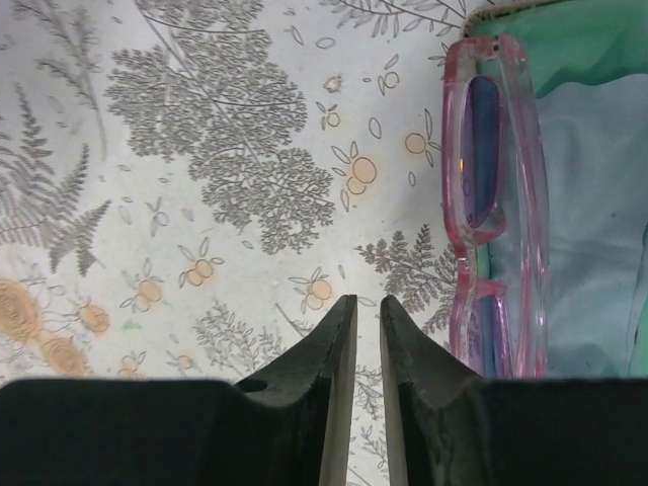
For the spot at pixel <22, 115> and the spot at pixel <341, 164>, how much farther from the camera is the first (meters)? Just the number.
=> 0.043
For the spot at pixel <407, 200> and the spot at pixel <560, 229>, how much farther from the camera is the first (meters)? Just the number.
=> 0.025
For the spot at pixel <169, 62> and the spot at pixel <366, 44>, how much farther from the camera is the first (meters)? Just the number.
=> 0.028
